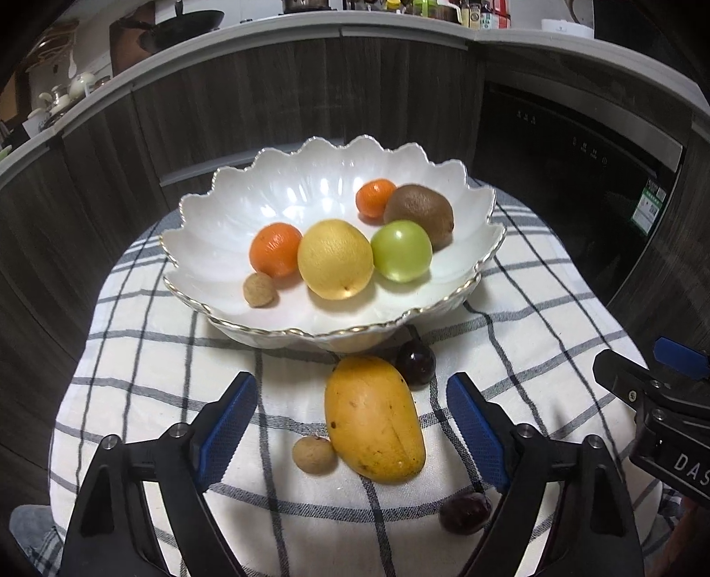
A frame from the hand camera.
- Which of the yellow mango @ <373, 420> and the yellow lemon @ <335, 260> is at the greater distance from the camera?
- The yellow lemon.
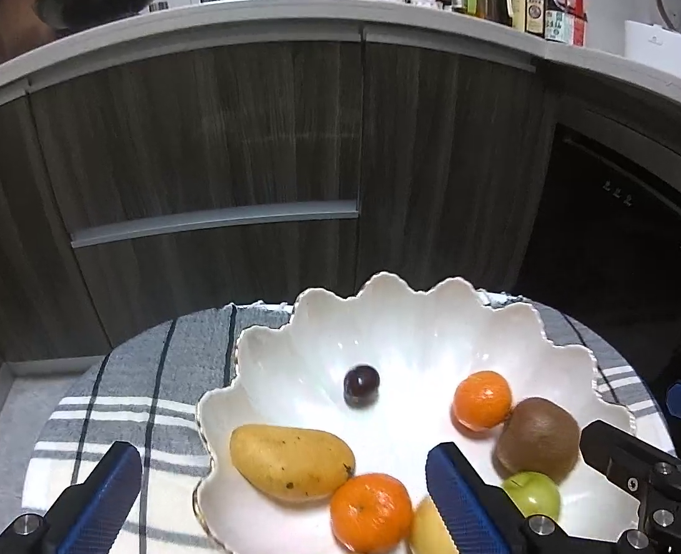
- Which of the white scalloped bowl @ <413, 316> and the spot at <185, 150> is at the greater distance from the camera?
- The spot at <185, 150>.
